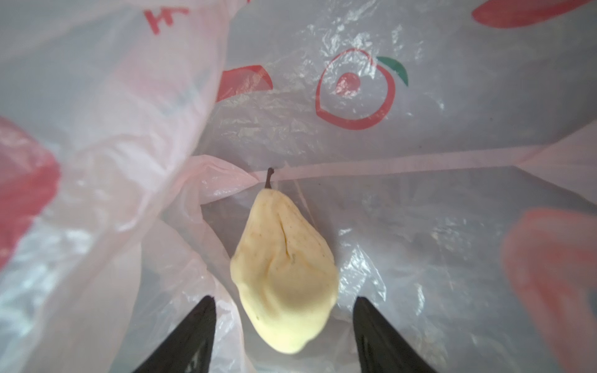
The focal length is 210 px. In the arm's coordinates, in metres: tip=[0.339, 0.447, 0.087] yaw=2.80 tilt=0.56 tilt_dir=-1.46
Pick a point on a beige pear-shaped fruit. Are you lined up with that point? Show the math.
Beige pear-shaped fruit: pixel (283, 306)
Spot straight below the gripper: (304, 276)
Gap right in the picture ≈ -0.012 m
Gap up in the picture ≈ -0.015 m
Picture right, in the arm's axes = (cos(yaw), sin(yaw)) = (cos(2.80), sin(2.80)) = (-0.942, 0.335)
Picture up, in the arm's axes = (-sin(yaw), cos(yaw)) = (-0.335, -0.942)
Move = gap right × picture right + gap up × picture up = -0.012 × (-0.942, 0.335) + (-0.015) × (-0.335, -0.942) = (0.016, 0.010) m
New position = tip + move = (0.339, 0.447) + (0.016, 0.010) = (0.355, 0.457) m
Length of the move = √(0.016² + 0.010²) = 0.019 m
Lined up (within 0.02 m)? 0.019 < 0.02, so yes
